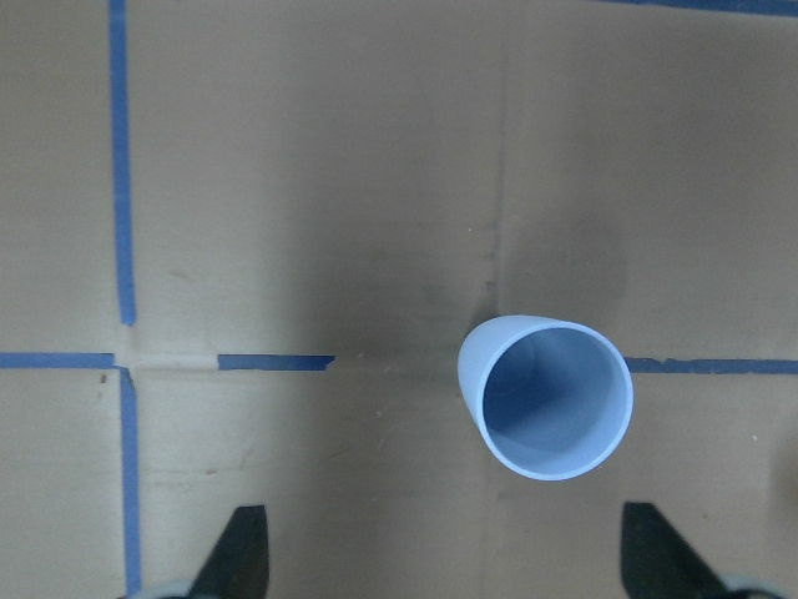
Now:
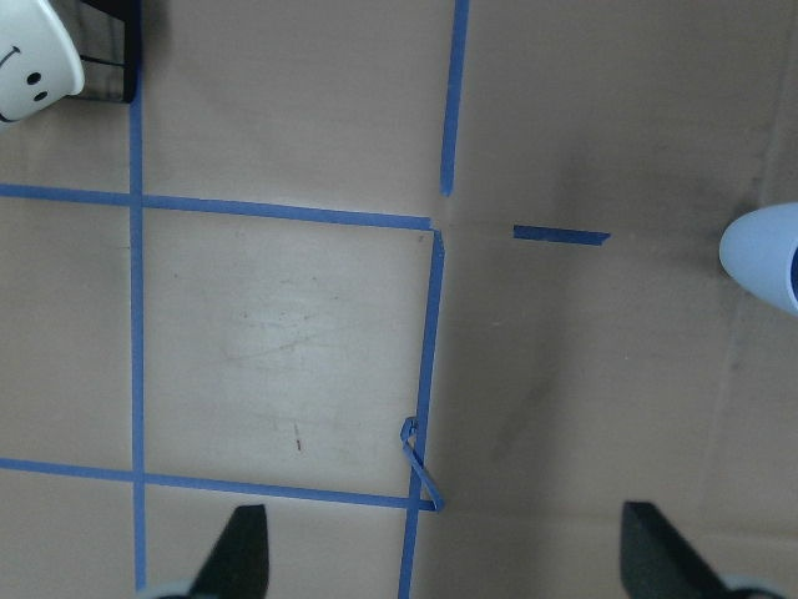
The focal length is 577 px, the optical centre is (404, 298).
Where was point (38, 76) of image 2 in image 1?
out of view
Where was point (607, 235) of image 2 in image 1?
[331, 358]
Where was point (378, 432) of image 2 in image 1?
out of view
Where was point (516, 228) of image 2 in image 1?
[221, 358]
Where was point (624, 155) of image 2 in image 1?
[336, 265]
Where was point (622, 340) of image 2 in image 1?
[365, 478]
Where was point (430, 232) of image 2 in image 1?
[116, 370]
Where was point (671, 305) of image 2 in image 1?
[416, 432]
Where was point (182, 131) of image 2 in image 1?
out of view
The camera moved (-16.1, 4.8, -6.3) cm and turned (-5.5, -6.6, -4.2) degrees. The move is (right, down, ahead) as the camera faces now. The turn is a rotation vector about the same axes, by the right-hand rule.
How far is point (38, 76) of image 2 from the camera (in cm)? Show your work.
Same point in image 1: out of view, so can't triangulate
Estimated depth: about 33.0 cm
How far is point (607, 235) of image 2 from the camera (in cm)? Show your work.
Same point in image 1: (331, 358)
Lens distortion: small
Corrected for the turn = (331, 358) rotated by (5.5, 6.6, 4.2) degrees = (396, 299)
Parallax in x = 396 - 607 = -211 px
Pixels from centre = 396 - 404 = -8 px
Depth = (focal length * move right - pixels from centre * move ahead) / parallax = (577 * (-16.1) - (-8) * (-6.3)) / (-211) = (-9289.7 - 50.4) / (-211) = -9340.1 / (-211) = 44.3 cm
